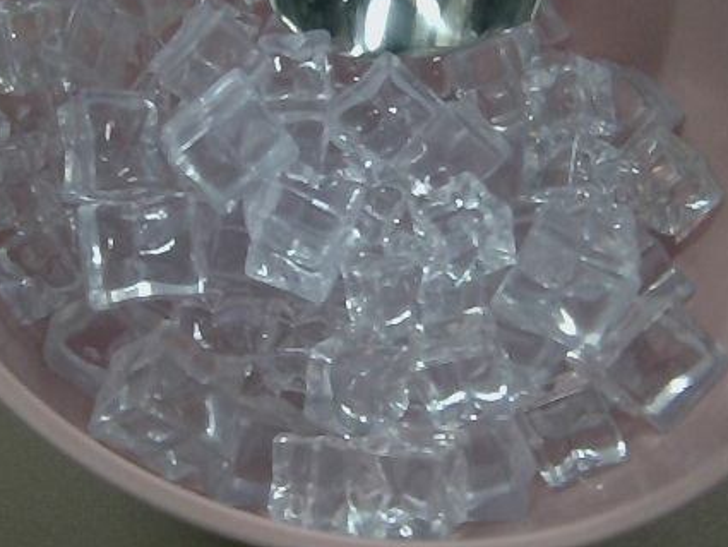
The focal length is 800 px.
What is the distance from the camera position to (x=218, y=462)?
161 mm

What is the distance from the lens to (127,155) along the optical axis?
0.608 feet

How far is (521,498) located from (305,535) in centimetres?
5.6

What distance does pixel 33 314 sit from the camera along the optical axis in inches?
6.51

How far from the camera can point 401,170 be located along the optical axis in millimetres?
201

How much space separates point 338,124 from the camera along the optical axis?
19.9 cm

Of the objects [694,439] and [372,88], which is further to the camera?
[372,88]

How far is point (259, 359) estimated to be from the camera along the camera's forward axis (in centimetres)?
18.5

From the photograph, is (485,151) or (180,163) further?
(485,151)

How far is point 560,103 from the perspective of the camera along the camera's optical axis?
21.8 cm

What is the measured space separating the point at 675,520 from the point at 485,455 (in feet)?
0.312

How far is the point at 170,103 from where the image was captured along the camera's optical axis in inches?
7.83

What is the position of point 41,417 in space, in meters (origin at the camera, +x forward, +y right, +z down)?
(0.122, -0.050, 0.022)

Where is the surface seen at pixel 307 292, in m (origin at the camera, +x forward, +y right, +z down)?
(0.186, -0.013, 0.004)

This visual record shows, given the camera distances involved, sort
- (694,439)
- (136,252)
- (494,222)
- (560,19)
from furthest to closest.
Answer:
(560,19)
(494,222)
(136,252)
(694,439)

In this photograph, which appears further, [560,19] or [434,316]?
[560,19]

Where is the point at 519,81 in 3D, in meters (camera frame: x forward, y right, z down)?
(0.222, 0.043, -0.053)

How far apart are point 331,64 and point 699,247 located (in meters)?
0.104

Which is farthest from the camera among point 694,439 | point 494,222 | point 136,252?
point 494,222

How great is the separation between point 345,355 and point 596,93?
0.101m

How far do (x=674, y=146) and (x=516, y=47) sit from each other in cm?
5.0

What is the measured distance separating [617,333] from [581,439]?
2.6cm

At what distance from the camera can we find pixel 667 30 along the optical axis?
22.0 cm
